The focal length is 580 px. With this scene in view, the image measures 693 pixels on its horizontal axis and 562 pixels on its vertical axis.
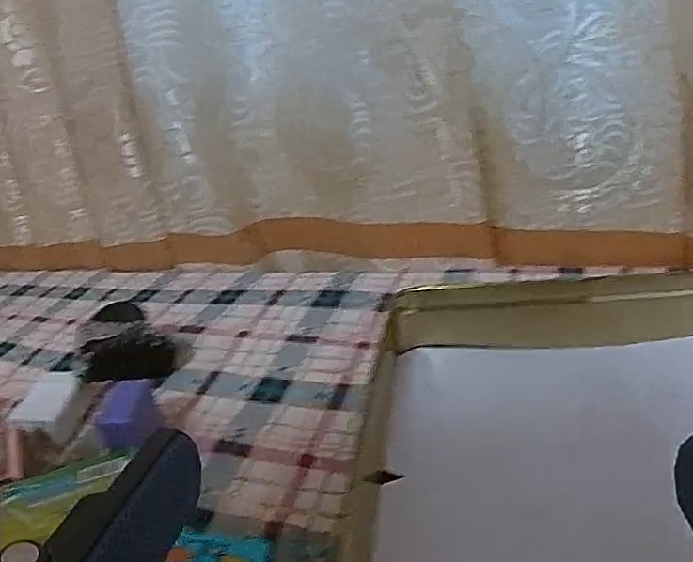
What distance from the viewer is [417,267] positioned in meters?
0.446

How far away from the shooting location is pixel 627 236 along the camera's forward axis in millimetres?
393

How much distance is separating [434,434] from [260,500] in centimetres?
8.6

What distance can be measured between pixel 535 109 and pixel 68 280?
460mm

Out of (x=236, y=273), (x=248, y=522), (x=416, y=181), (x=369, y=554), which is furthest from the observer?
(x=236, y=273)

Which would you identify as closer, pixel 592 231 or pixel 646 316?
pixel 646 316

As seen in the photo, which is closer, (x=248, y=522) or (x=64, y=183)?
(x=248, y=522)

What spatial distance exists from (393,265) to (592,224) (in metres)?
0.158

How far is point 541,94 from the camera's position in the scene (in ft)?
1.198

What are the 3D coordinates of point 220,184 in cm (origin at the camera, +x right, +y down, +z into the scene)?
(-10.6, -7.9, 46.9)

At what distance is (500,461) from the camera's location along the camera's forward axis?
23.9 centimetres

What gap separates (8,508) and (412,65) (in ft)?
1.172

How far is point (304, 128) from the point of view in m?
0.443

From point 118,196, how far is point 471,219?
0.317m

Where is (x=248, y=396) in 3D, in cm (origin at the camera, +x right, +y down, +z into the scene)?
(-5.7, 6.6, 32.7)

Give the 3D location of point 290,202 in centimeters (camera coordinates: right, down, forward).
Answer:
(-4.8, -6.5, 47.8)

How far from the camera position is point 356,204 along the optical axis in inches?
17.85

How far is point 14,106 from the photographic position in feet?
1.618

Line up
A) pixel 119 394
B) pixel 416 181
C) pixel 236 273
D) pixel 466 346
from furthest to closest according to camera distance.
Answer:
1. pixel 236 273
2. pixel 416 181
3. pixel 466 346
4. pixel 119 394

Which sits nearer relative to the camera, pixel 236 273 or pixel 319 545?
pixel 319 545

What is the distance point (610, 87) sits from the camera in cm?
34.2

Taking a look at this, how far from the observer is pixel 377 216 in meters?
0.451

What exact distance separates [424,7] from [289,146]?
16.0 centimetres
